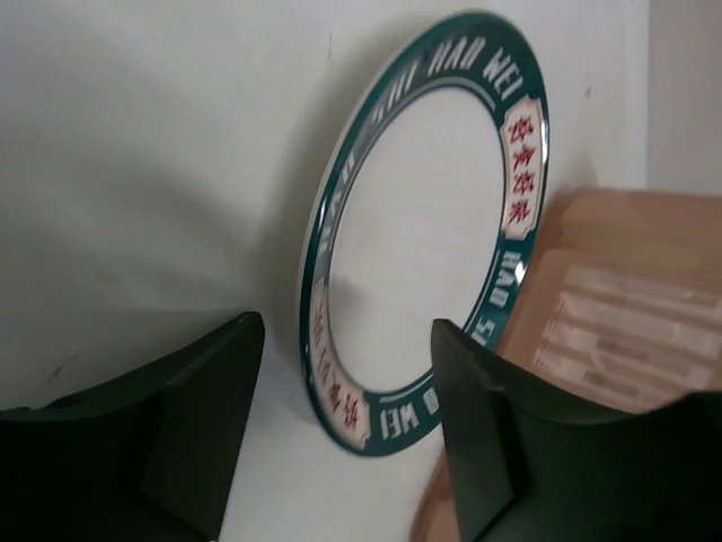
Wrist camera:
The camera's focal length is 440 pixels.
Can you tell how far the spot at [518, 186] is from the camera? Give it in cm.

About 25.8 cm

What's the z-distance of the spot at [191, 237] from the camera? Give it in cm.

About 12.2 cm

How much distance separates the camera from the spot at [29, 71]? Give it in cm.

About 8.3 cm

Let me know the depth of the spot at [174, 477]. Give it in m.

About 0.085 m

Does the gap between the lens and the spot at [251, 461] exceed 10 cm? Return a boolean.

True

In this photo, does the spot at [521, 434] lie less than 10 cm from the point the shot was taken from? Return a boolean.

True

